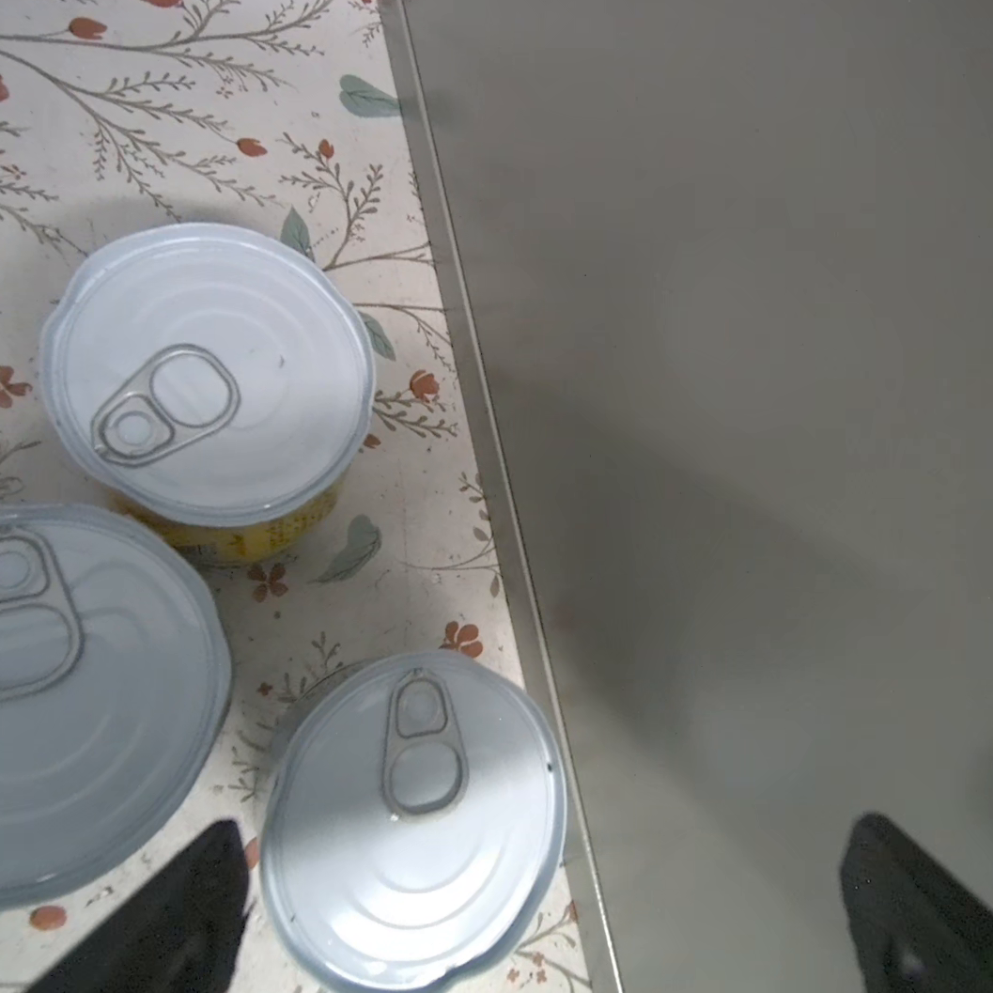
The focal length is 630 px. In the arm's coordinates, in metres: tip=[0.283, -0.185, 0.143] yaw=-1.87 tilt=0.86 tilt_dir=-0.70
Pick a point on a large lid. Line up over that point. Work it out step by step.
Large lid: pixel (416, 799)
Going straight down, the gripper lands at: (423, 800)
Offset right in the picture: about -0.001 m
Offset up in the picture: about 0.001 m
Picture right, in the arm's axes = (cos(yaw), sin(yaw)) = (cos(-1.87), sin(-1.87)) = (-0.295, -0.956)
Picture up, in the arm's axes = (-sin(yaw), cos(yaw)) = (0.956, -0.295)
Move = offset right * picture right + offset up * picture up = -0.001 * (-0.295, -0.956) + 0.001 * (0.956, -0.295) = (0.001, 0.001) m
New position = tip + move = (0.283, -0.185) + (0.001, 0.001) = (0.284, -0.184) m
Distance to move = sqrt(0.001^2 + 0.001^2) = 0.001 m
Lined up to begin with (within 0.02 m)? 0.001 < 0.02, so yes
